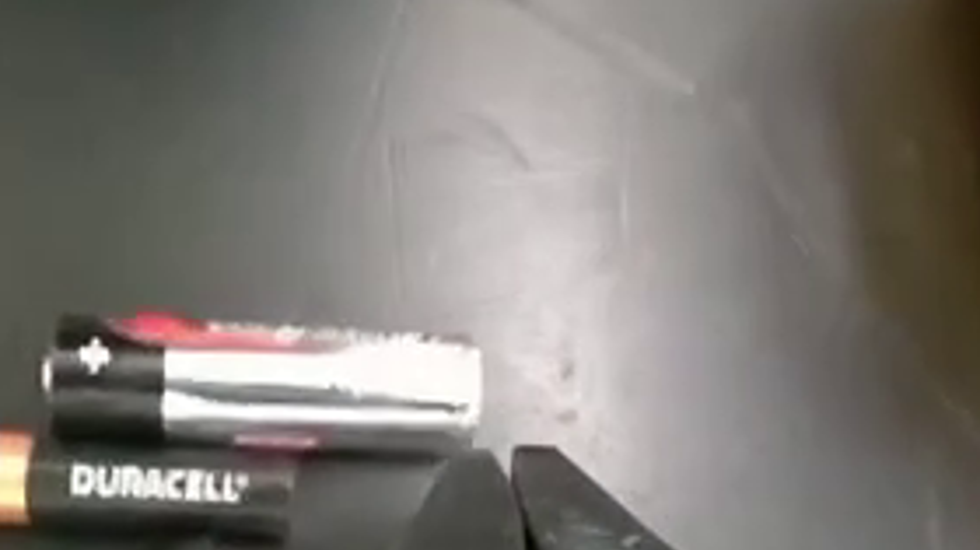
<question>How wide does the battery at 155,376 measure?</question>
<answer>1.3 centimetres</answer>
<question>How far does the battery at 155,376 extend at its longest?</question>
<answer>4.7 centimetres</answer>
